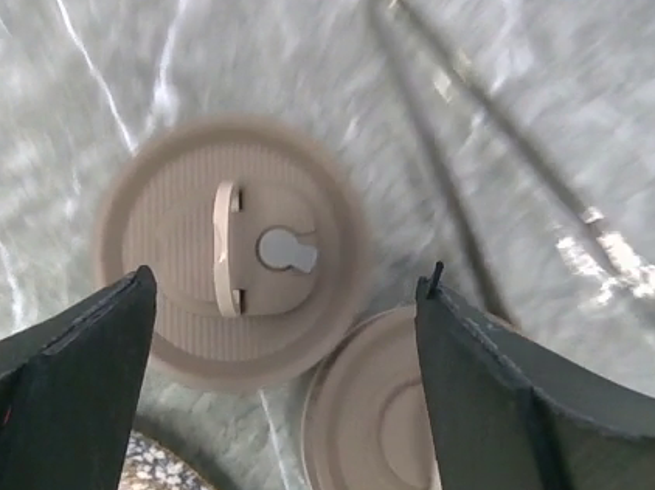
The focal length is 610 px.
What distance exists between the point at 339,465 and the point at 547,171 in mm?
214

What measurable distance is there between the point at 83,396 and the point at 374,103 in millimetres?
272

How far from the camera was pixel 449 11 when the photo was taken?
364mm

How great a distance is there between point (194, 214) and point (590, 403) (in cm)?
20.1

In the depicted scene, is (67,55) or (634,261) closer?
(67,55)

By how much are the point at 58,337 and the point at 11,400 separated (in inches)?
0.81

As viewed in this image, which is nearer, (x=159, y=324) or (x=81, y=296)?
(x=159, y=324)

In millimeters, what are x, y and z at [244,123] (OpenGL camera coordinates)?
(-36, 53, -260)

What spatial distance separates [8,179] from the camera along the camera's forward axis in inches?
11.72

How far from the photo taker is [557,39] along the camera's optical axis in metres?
0.38

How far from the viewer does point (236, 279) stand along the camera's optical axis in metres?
0.25

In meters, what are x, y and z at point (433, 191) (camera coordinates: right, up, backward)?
(0.060, 0.031, -0.346)

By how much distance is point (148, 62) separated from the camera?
0.32 metres

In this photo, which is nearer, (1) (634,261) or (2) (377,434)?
(2) (377,434)

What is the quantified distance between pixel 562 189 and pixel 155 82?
0.24 m

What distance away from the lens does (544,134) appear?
36.6cm

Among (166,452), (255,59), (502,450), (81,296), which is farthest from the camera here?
(255,59)

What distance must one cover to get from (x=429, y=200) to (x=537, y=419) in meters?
0.28

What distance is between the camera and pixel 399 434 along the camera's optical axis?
0.26 m

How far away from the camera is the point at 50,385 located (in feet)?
0.30

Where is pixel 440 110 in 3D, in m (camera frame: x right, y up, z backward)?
(0.065, 0.079, -0.354)

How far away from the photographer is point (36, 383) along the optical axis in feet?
0.29

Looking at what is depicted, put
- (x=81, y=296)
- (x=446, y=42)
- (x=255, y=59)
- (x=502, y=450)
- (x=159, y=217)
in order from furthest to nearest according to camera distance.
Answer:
(x=446, y=42) → (x=255, y=59) → (x=81, y=296) → (x=159, y=217) → (x=502, y=450)
